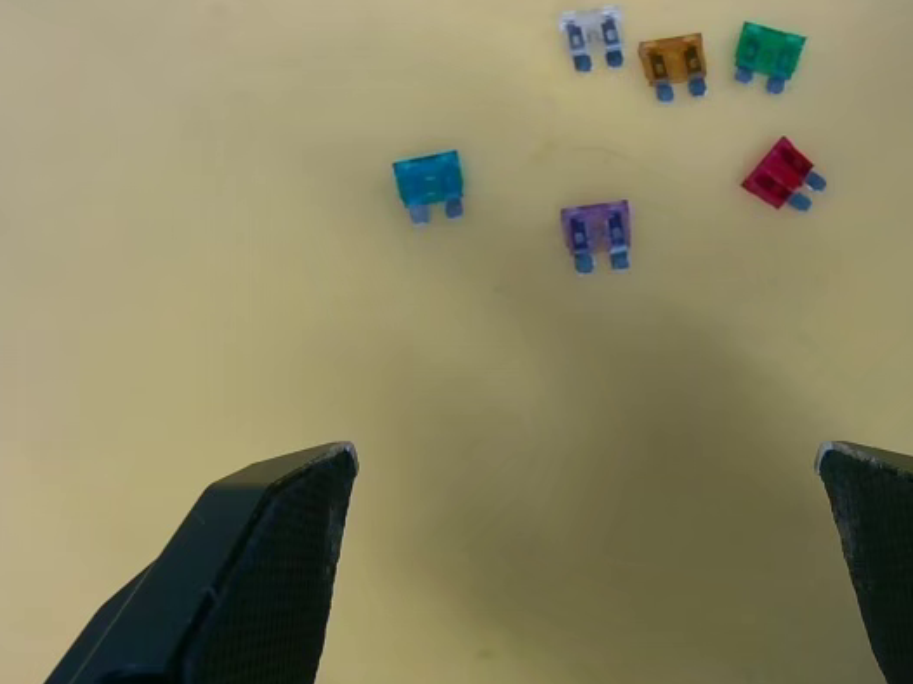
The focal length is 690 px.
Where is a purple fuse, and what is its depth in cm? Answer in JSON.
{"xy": [596, 230], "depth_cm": 18.5}
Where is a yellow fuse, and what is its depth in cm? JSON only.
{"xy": [676, 58], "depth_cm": 19.8}
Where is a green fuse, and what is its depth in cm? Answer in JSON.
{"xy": [769, 52], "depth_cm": 19.6}
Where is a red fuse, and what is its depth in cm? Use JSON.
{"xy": [785, 171], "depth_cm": 18.8}
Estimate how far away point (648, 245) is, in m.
0.187
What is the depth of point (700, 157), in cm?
19.4
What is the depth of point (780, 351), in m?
0.177
